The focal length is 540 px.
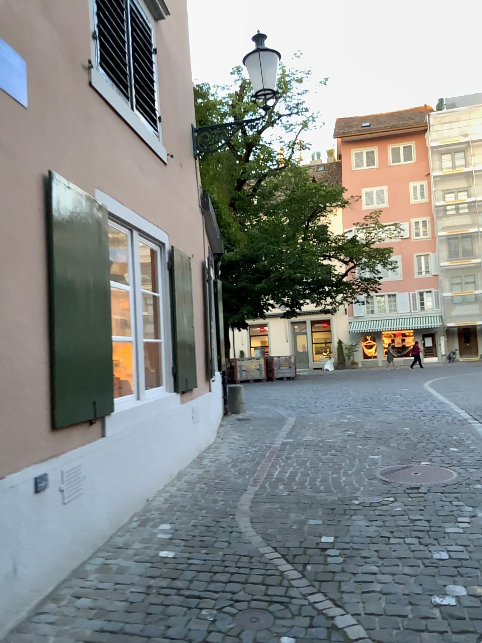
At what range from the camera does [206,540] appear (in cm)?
349

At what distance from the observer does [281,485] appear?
4684 millimetres

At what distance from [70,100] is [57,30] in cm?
42

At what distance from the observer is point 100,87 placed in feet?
13.3

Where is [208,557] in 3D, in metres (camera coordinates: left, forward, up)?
(0.19, 3.21, -1.46)

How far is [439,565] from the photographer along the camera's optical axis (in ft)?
9.80

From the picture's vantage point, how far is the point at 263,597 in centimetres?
272

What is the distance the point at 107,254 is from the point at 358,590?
269 centimetres

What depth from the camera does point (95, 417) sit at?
3492 mm

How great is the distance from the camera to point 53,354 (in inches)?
116

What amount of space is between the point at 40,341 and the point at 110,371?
1113 millimetres

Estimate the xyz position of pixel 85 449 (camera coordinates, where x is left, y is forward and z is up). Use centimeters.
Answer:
(96, 333, -84)

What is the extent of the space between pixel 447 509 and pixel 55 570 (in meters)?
2.65

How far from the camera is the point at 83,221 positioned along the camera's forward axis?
3.45 m

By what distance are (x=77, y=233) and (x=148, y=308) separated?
1592 mm

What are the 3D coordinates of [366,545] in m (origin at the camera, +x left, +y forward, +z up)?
(-0.78, 3.31, -1.42)

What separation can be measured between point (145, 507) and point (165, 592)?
4.55 feet

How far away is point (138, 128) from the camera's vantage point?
4.81 meters
